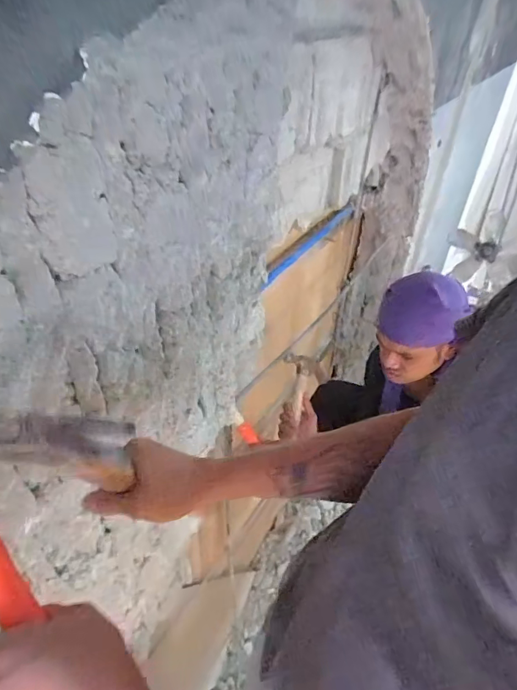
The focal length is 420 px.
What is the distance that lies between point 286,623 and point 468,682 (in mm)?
161

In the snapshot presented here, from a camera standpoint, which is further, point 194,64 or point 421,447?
point 194,64

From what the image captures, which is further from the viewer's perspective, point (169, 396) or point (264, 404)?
point (264, 404)

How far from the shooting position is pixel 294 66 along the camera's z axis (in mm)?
674

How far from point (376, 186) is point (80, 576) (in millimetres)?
1336

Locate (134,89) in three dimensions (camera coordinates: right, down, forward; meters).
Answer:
(-0.104, -0.215, 0.353)

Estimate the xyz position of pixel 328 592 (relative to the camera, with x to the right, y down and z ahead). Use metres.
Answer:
(0.048, 0.170, 0.296)

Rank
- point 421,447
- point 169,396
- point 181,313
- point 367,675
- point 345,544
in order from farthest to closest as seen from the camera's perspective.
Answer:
point 169,396 → point 181,313 → point 345,544 → point 421,447 → point 367,675

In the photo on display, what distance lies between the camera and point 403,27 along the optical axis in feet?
2.63

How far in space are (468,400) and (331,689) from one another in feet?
0.62

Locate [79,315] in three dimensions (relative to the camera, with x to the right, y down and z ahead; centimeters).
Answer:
(-17.1, -2.9, 40.4)

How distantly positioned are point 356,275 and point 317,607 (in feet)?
4.57

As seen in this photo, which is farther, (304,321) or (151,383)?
(304,321)

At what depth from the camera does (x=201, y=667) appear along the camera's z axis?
1.72 m

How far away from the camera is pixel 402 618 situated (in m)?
0.23

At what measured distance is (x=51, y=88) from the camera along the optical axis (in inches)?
9.86

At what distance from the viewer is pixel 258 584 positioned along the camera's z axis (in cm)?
191.1

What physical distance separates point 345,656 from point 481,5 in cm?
143.3

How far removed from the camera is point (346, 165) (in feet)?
3.40

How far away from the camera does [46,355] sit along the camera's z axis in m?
0.40

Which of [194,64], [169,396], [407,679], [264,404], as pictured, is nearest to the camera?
[407,679]

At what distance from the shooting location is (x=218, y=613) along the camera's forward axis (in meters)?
1.80

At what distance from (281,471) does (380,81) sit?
1.00 m
